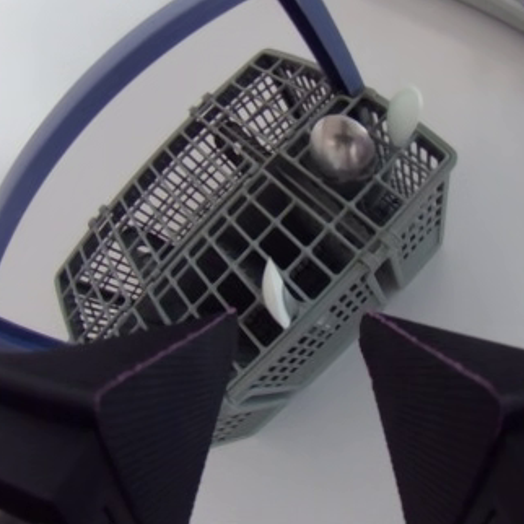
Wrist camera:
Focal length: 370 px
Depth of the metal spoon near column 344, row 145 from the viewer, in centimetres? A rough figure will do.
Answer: The range from the camera to the metal spoon near column 344, row 145 is 15 centimetres.
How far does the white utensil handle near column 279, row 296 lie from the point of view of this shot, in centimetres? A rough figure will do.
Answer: The range from the camera to the white utensil handle near column 279, row 296 is 13 centimetres.
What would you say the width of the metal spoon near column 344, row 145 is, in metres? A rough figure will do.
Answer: The metal spoon near column 344, row 145 measures 0.03 metres across.
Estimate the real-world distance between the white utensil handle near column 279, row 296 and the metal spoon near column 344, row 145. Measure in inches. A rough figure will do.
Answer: A straight line from the white utensil handle near column 279, row 296 to the metal spoon near column 344, row 145 would be 3 inches long.
